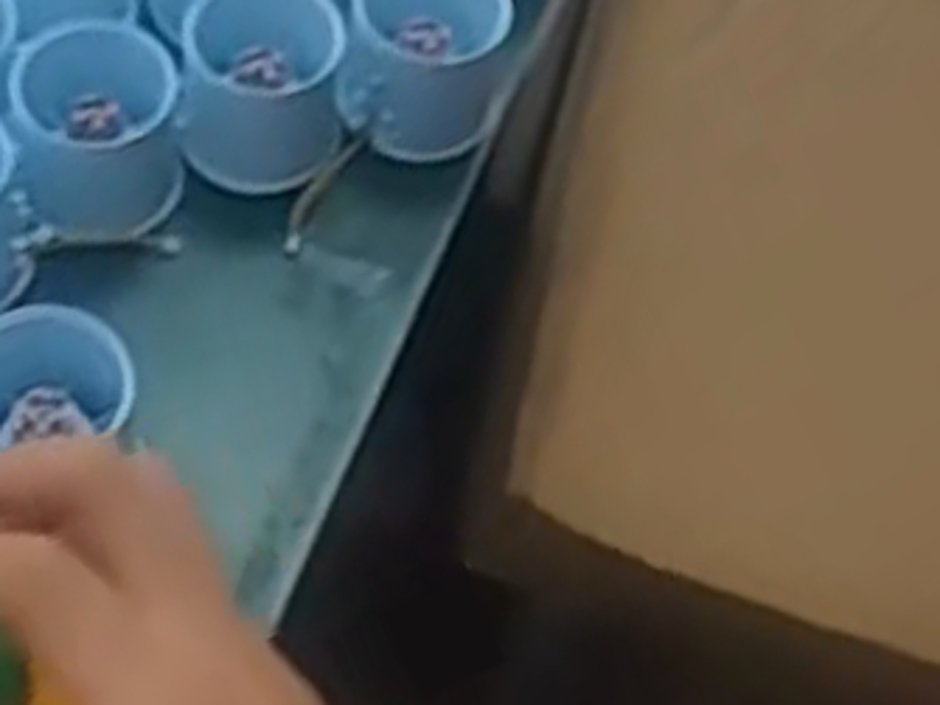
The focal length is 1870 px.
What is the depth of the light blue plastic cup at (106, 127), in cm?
60.2
